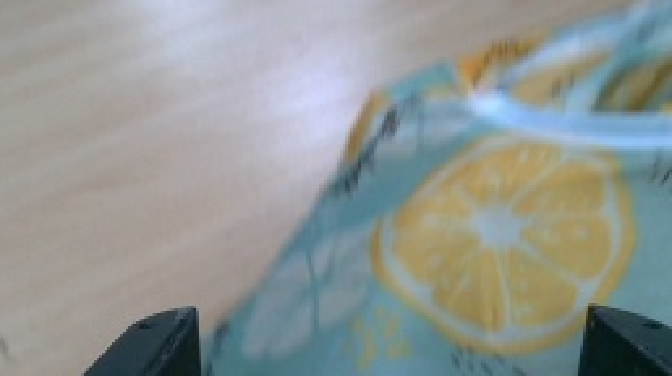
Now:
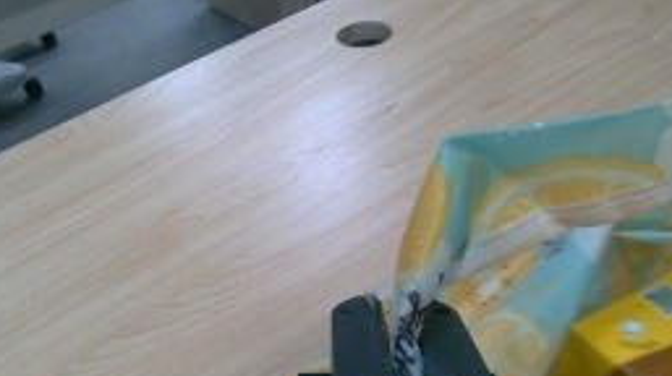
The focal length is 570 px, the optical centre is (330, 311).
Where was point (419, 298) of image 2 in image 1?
moved
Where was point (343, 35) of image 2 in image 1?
out of view
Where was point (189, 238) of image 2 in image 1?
[178, 98]
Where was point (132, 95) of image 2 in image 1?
out of view
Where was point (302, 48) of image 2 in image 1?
out of view
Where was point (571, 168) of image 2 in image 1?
out of view
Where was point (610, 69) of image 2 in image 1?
out of view
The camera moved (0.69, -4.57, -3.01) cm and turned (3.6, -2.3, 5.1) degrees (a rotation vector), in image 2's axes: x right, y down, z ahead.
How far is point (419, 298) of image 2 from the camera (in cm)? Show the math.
Match in image 1: it moved, so can't triangulate
Estimated depth ≈ 10.4 cm
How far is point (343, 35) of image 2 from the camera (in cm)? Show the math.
Match in image 1: out of view, so can't triangulate
Estimated depth ≈ 50.1 cm
